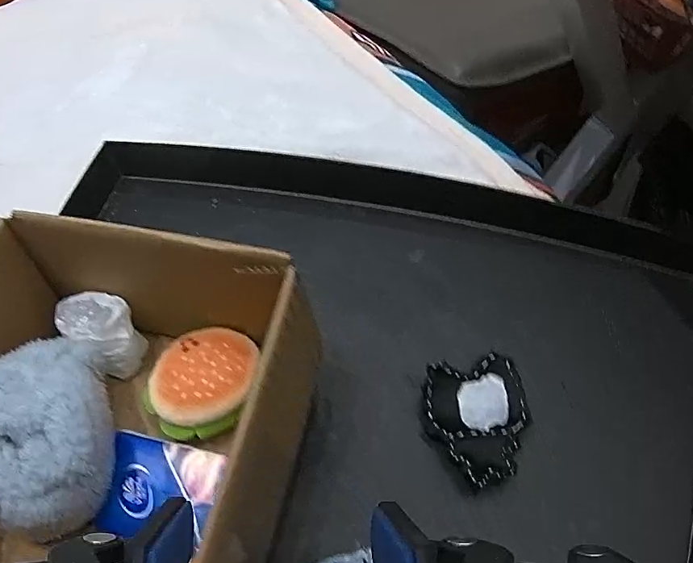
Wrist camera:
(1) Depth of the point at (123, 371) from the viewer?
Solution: about 11.9 inches
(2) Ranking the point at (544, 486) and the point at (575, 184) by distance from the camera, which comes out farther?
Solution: the point at (575, 184)
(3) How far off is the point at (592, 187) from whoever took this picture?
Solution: about 28.6 inches
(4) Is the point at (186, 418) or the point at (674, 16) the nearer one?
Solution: the point at (186, 418)
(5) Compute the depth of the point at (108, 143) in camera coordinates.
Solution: about 15.2 inches
